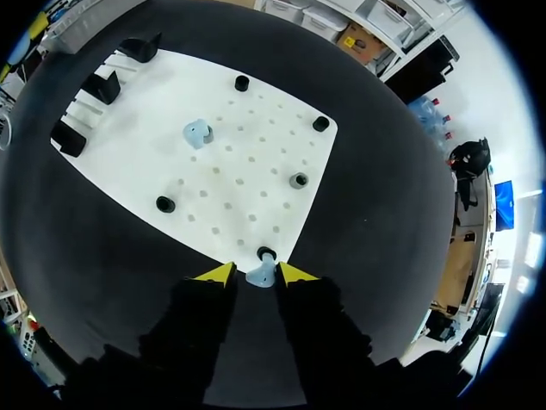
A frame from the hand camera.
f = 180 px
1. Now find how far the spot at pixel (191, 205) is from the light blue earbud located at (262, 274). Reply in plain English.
I get 6.9 centimeters.
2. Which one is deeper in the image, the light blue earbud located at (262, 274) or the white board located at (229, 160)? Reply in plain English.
The white board, it's more distant.
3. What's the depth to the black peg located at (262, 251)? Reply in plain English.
That's 12.6 centimeters.
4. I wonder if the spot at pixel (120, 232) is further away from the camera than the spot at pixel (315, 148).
Nope.
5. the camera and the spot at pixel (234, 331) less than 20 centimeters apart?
Yep.
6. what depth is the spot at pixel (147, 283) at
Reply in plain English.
It's 11.0 centimeters away.
